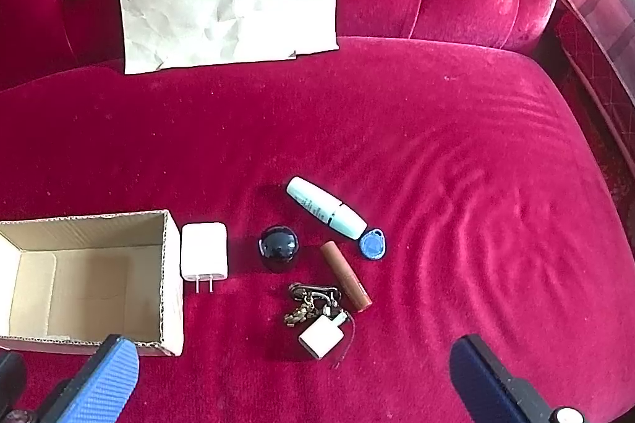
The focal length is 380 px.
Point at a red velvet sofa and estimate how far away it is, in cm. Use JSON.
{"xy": [427, 146], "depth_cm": 44.0}
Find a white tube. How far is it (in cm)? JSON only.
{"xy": [325, 208], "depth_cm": 37.9}
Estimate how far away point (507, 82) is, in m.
0.507
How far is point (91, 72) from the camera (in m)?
0.488
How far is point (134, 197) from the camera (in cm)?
39.6
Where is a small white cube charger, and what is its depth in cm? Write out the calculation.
Pixel: (204, 251)
Opposite edges: (204, 223), (204, 280)
Apparent span = 280 − 223 = 57 px
Real span ≈ 5.5 cm
Distance from the camera = focal length × real span / apparent span = 380 × 5.5 / 57 = 36.7 cm
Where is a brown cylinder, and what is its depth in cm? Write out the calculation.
Pixel: (345, 276)
Opposite edges: (327, 241), (363, 309)
Apparent span = √((363 − 327)² + (309 − 241)²) = 77 px
Real span ≈ 7.4 cm
Distance from the camera = focal length × real span / apparent span = 380 × 7.4 / 77 = 36.5 cm
